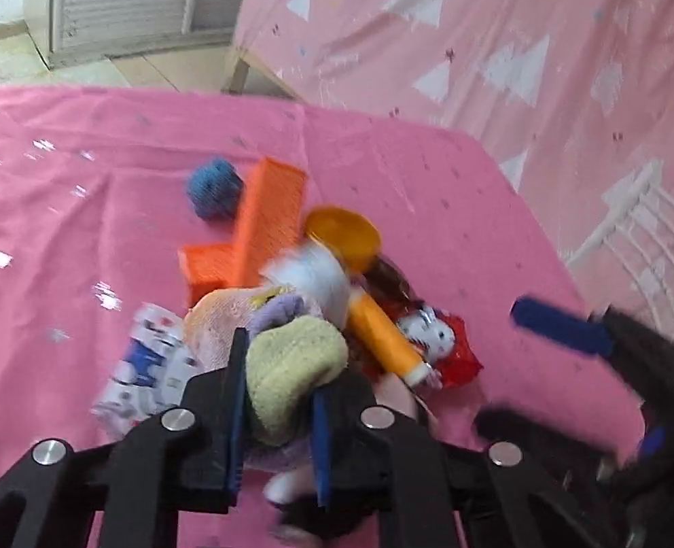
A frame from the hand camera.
What's the length of the vector from the blue ball at pixel (215, 189) to the red-white wrapper at pixel (445, 345)? 15.3 cm
point (66, 117) or point (145, 458) nearer to camera point (145, 458)
What's the z-distance of the blue ball at pixel (215, 189) from the camera? 22.8 cm
Can you measure the orange plastic basket at pixel (255, 230) to point (145, 458)? 12.6 cm
closer to camera: the red-white wrapper at pixel (445, 345) or the blue-white packet at pixel (146, 372)? the blue-white packet
